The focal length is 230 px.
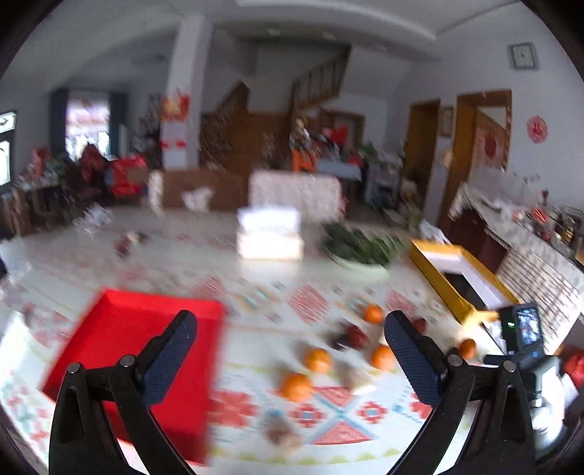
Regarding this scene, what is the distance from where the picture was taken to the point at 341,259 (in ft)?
1.623

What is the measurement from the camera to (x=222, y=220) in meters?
0.699

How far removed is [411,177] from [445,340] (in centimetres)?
388.4

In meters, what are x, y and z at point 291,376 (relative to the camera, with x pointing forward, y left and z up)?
(0.216, 0.000, -0.142)

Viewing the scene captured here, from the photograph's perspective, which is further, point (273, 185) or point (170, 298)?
point (273, 185)

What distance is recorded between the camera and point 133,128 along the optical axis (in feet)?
15.348

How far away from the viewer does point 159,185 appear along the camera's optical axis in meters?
0.900

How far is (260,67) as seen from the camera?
3.910 metres

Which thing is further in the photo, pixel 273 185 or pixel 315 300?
pixel 273 185

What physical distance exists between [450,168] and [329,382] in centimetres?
298.5

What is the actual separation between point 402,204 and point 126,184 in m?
4.082

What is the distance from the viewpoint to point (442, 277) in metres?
0.412

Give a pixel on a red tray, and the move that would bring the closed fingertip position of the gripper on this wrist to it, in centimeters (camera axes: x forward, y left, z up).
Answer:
(109,329), offset (11.6, 28.3, -9.4)

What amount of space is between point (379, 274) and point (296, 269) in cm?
19.1

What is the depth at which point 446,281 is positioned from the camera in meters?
0.397

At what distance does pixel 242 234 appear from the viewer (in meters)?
0.479

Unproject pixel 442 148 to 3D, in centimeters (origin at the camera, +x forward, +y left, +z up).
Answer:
(230.6, -204.2, 131.5)

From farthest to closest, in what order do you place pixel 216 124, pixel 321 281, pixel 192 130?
pixel 216 124 > pixel 192 130 > pixel 321 281
